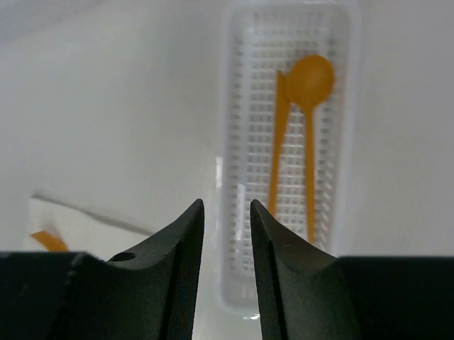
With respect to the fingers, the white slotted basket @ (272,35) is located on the right.
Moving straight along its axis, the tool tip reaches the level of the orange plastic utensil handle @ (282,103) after 13.1 centimeters.
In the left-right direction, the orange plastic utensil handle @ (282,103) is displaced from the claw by 5.0 centimeters to the right.
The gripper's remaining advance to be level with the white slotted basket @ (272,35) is 17.2 centimeters.
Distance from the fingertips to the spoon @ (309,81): 15.1 centimeters.
